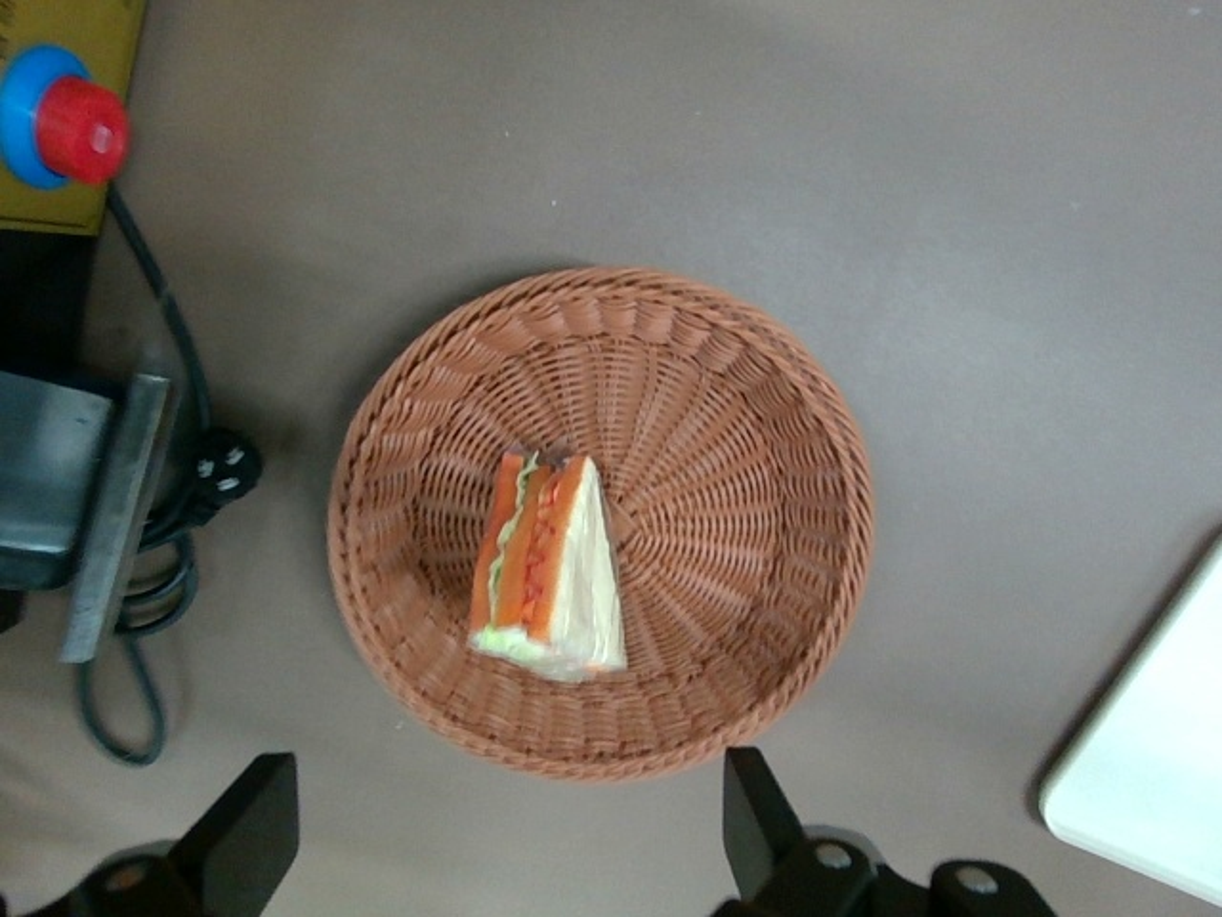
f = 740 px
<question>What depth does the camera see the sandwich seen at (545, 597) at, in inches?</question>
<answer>13.1 inches</answer>
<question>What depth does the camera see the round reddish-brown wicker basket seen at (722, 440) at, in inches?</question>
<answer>16.8 inches</answer>
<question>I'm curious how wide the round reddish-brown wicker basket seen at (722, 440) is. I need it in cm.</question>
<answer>28.6 centimetres</answer>
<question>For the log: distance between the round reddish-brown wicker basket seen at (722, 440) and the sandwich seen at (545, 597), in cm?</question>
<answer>15.1 centimetres</answer>
